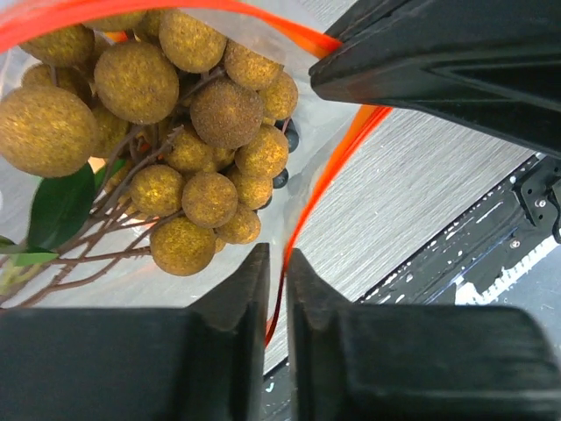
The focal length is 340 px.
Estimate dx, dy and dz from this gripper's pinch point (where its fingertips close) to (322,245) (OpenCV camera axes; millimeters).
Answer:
(44, 16, 200)

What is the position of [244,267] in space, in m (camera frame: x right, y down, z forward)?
(-0.012, 0.018, 0.113)

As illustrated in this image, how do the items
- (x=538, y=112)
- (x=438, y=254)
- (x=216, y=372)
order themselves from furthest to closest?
(x=438, y=254)
(x=538, y=112)
(x=216, y=372)

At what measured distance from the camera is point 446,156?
35.8cm

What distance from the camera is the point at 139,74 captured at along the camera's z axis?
10.8cm

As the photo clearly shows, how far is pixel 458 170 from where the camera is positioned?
367 millimetres

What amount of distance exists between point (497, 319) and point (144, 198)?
12.6 centimetres

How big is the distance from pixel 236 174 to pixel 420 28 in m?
0.108

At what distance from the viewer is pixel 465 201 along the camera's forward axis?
0.380 m

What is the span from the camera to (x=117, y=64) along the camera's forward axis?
105 millimetres

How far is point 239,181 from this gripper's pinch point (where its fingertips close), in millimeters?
36

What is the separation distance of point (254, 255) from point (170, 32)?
0.079 metres

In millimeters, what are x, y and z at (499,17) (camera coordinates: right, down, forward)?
(33, -29, 51)

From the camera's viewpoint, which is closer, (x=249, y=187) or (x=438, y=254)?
(x=249, y=187)

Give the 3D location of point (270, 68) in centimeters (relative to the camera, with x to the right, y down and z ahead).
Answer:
(-0.4, -4.9, 11.7)

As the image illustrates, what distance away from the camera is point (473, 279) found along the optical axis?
0.410m

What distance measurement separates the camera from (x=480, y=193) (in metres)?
0.382

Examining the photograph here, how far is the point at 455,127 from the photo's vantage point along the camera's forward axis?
352mm

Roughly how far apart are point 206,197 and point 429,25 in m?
0.094

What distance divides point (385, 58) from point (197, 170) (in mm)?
95

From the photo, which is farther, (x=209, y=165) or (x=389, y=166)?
(x=389, y=166)

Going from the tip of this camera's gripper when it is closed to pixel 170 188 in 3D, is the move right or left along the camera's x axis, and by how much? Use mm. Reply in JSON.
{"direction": "left", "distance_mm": 41}

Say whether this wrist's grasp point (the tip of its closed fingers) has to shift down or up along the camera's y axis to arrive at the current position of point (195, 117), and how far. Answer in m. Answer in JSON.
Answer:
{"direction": "up", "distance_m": 0.052}

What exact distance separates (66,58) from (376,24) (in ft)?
0.304

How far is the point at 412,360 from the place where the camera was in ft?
0.104

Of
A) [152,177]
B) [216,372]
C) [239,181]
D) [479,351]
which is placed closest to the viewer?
[479,351]
